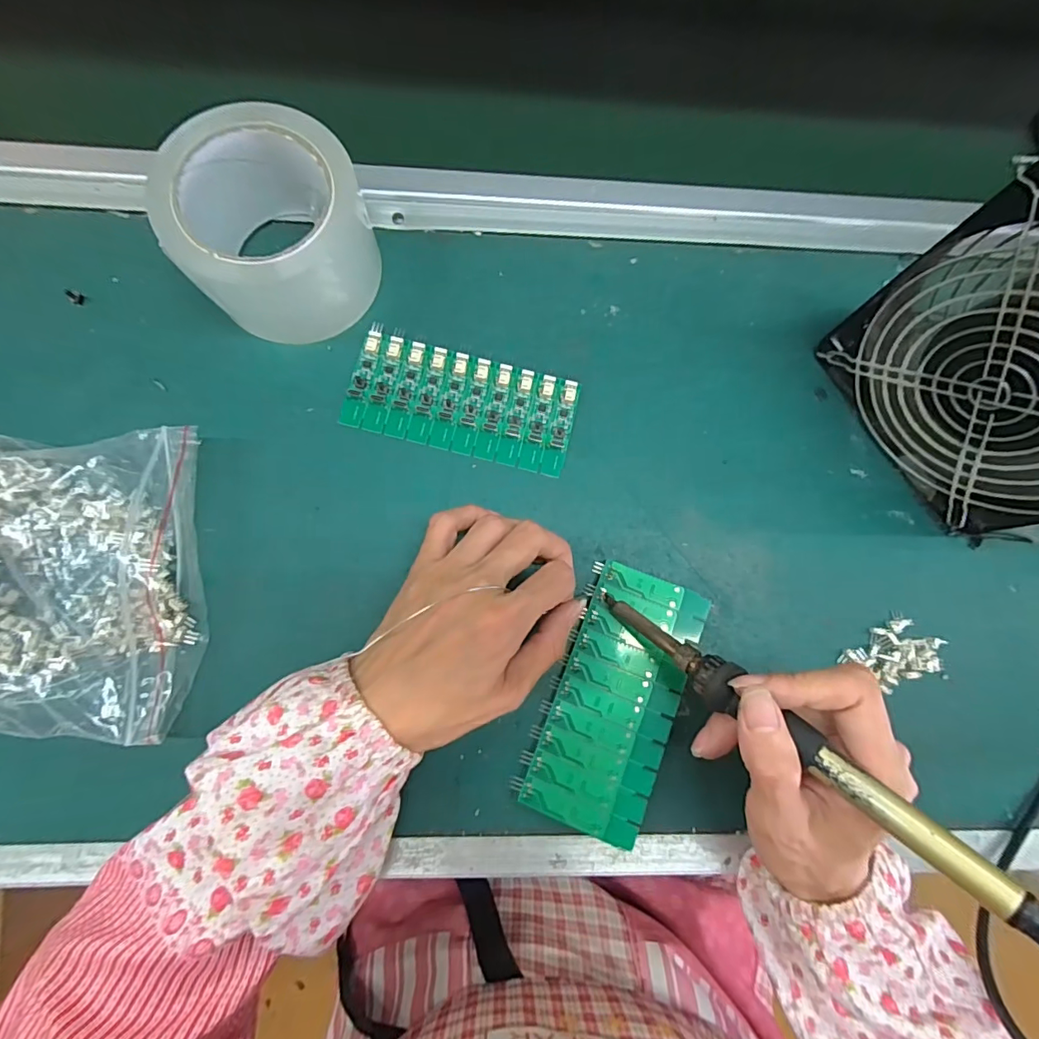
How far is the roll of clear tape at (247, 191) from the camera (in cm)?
27.5
